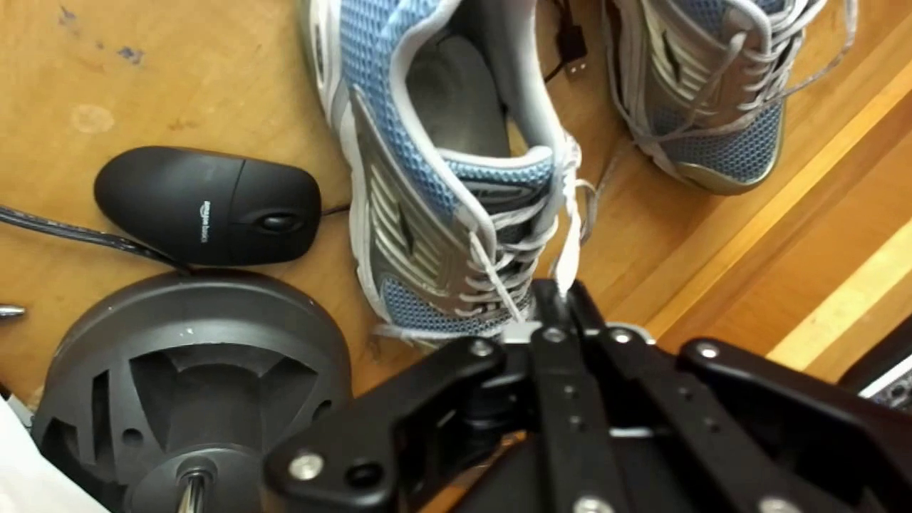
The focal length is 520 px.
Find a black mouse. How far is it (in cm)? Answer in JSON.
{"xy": [219, 209], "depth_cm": 25.8}
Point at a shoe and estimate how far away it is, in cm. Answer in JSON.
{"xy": [701, 52], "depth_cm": 25.2}
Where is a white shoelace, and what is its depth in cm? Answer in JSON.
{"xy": [789, 22], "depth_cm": 23.3}
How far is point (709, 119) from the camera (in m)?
0.29
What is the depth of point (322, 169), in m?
0.30
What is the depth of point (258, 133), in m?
0.28
